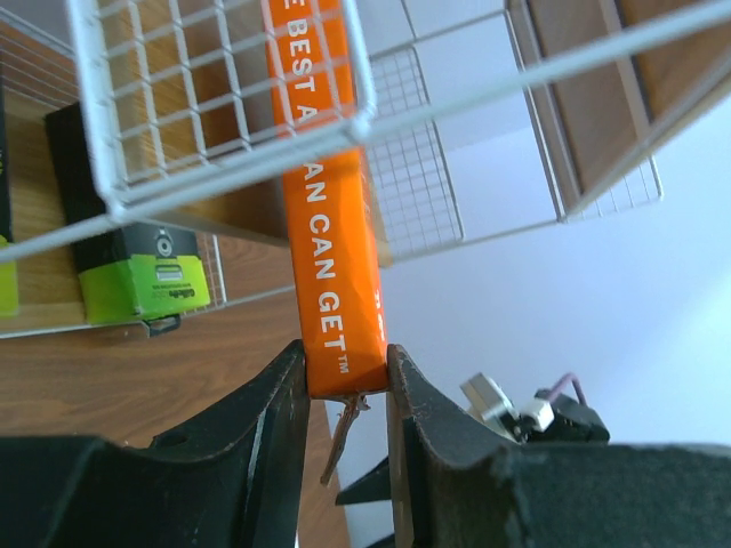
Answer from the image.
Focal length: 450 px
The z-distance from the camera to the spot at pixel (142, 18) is 13 cm.
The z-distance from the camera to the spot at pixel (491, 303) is 82 cm.
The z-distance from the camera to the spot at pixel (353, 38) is 11 cm.
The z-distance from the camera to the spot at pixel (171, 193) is 12 cm.
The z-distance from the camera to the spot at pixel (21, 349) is 32 cm.
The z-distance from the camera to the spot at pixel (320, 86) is 12 cm.
